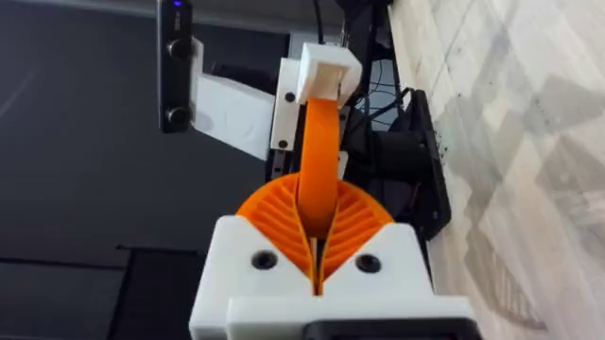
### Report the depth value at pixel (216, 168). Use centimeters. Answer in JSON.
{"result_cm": 238.6}

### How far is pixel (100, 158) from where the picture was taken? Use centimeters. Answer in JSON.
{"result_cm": 235.6}

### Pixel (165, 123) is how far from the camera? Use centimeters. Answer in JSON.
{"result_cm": 33.6}

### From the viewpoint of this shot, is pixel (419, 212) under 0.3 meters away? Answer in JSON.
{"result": false}

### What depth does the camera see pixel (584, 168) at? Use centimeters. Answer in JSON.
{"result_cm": 21.0}

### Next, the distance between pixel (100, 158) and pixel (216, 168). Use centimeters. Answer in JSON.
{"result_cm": 79.0}

